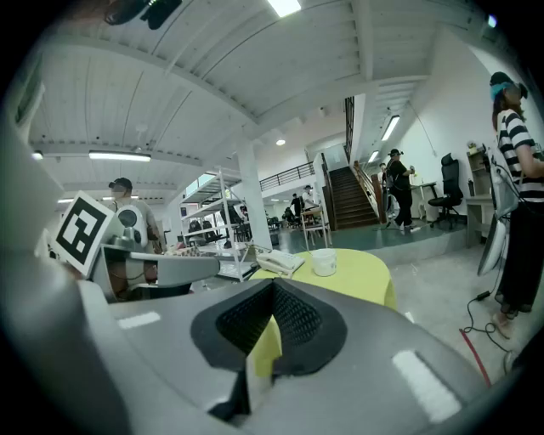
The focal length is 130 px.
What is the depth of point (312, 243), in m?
2.573
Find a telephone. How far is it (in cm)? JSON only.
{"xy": [280, 262], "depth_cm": 55.0}
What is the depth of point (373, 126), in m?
2.171
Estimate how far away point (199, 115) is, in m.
1.573
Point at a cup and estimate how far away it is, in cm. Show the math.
Location: (323, 262)
Edges: (312, 264), (336, 260)
Span in pixels = √((336 - 312)² + (264 - 260)²) = 24 px
Actual span ≈ 9.0 cm
Depth = focal length · actual span / span in pixels = 130 · 9.0 / 24 = 48.8 cm
